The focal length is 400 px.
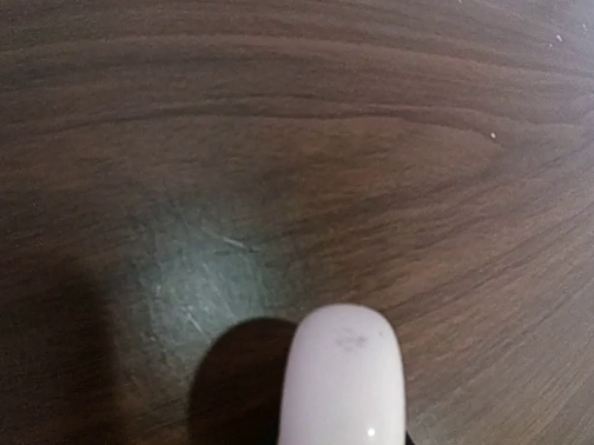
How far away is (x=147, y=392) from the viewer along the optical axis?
0.277ft

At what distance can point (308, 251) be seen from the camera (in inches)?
4.37

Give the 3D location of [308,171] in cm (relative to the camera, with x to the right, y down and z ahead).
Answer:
(0.3, -1.5, 11.7)

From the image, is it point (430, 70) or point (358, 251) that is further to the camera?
point (430, 70)

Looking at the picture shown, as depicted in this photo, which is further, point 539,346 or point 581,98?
point 581,98

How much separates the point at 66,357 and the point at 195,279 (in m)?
0.04

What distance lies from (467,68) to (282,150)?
4.46 inches

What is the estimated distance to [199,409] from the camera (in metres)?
0.09

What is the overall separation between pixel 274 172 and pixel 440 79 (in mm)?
93

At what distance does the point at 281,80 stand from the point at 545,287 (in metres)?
0.14

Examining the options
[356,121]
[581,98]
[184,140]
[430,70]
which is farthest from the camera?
[581,98]

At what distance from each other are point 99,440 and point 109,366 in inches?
0.73

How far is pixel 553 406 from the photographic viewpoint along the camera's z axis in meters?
0.14

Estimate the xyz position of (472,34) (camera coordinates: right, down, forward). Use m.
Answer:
(0.091, -0.101, 0.180)

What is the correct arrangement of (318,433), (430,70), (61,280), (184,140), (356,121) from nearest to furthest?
1. (318,433)
2. (61,280)
3. (184,140)
4. (356,121)
5. (430,70)

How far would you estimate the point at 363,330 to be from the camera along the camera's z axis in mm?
73

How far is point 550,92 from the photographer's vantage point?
208mm

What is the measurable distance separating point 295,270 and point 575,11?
0.42m

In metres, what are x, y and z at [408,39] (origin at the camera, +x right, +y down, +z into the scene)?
(0.047, -0.079, 0.154)

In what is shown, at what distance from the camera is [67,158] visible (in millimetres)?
89

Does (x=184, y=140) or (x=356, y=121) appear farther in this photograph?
(x=356, y=121)

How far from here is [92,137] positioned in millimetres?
93

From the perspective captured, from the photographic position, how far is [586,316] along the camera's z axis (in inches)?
6.69
